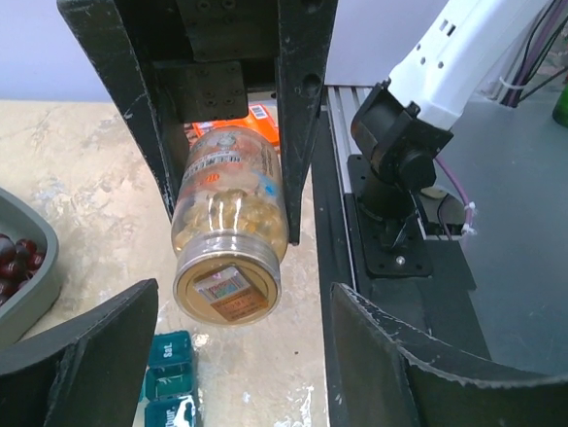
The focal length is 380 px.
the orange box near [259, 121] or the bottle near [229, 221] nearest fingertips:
the bottle
